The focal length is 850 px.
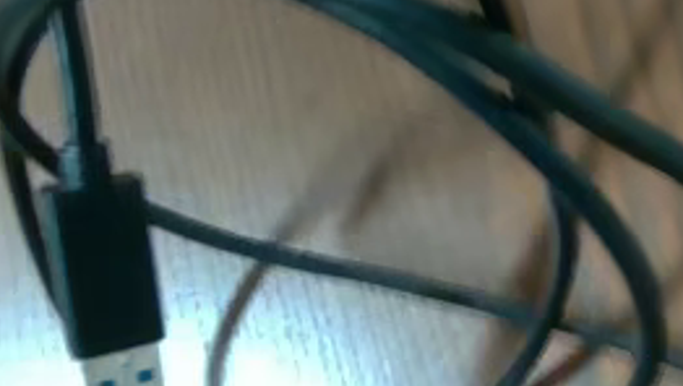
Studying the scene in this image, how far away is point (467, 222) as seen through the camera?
0.207 metres

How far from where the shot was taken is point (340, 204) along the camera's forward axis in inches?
8.66

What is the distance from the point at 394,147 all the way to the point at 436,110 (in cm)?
1.4

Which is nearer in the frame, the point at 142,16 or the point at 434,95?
the point at 434,95

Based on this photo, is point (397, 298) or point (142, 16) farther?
point (142, 16)

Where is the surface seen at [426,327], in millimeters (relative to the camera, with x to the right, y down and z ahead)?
(21, 33, 204)

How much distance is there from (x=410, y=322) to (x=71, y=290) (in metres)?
0.087

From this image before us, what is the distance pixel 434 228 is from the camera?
0.688 feet

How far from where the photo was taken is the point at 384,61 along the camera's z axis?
0.743 ft

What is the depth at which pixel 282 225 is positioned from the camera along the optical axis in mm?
224

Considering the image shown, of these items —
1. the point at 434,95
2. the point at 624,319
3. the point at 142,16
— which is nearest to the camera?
the point at 624,319

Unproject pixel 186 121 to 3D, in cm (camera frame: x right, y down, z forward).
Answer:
(-4.2, -2.0, 24.3)

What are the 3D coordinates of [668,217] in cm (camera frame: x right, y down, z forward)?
(7.6, 0.6, 19.0)

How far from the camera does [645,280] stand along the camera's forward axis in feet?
0.603

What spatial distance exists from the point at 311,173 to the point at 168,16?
0.223ft

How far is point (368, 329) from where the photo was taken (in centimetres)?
20.9

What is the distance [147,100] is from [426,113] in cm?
8.3

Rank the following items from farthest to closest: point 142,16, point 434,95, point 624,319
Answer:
point 142,16 → point 434,95 → point 624,319

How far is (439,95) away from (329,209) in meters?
0.041

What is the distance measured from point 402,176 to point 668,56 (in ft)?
0.235

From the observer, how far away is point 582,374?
188 millimetres

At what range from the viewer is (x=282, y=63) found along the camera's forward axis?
0.237 meters

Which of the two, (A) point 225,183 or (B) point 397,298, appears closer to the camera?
(B) point 397,298
